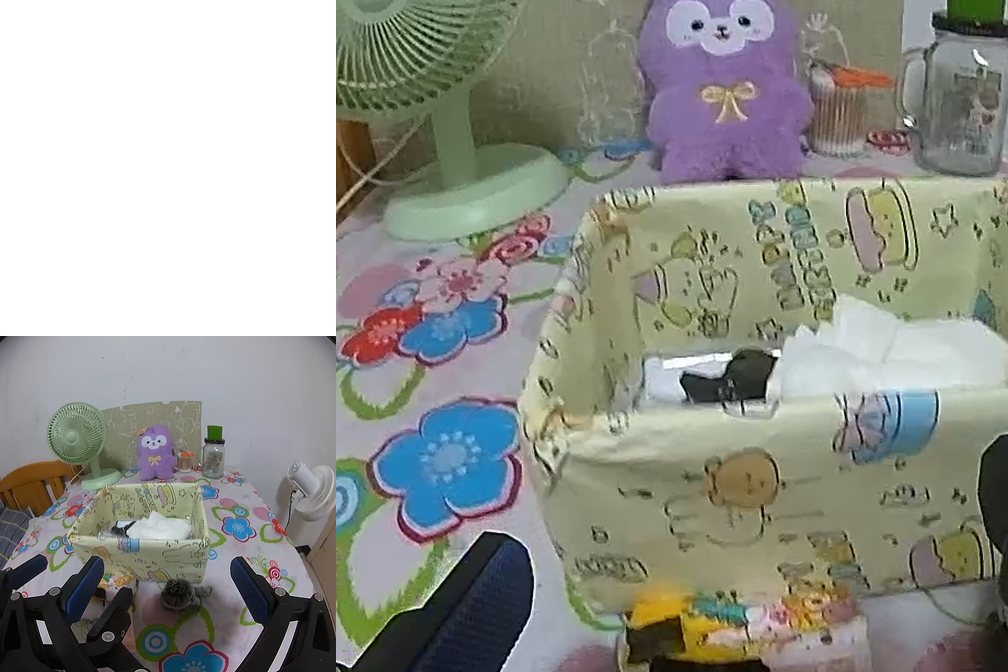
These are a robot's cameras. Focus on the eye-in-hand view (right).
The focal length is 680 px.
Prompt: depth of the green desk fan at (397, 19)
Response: 387 mm

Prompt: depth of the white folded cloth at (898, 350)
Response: 240 mm

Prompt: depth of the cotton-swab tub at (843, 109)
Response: 561 mm

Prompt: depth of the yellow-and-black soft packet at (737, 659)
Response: 170 mm

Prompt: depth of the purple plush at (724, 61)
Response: 512 mm

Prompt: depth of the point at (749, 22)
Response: 519 mm

